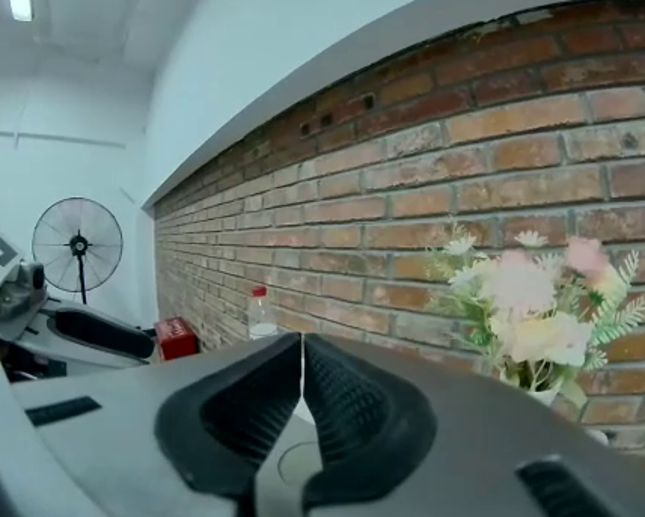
The surface at (183, 240) is at a depth of 127 centimeters.
The distance from the camera to the surface at (125, 186) is 178 centimeters.
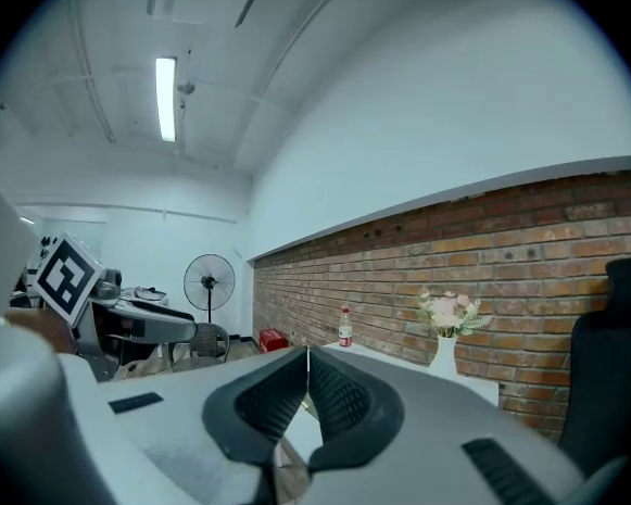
The surface at (183, 200) is at a depth of 219 centimeters.
The distance from the camera to the surface at (184, 140) is 185 centimeters.
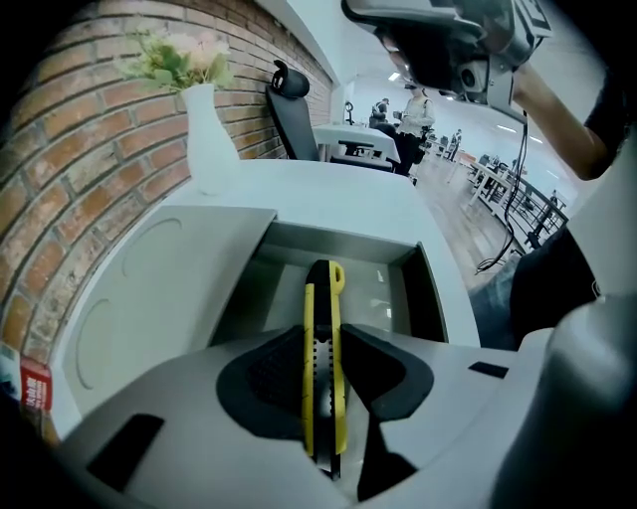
The surface at (360, 132) is at a depth of 111 centimeters.
The distance from the camera to the surface at (223, 190) is 25 centimeters.
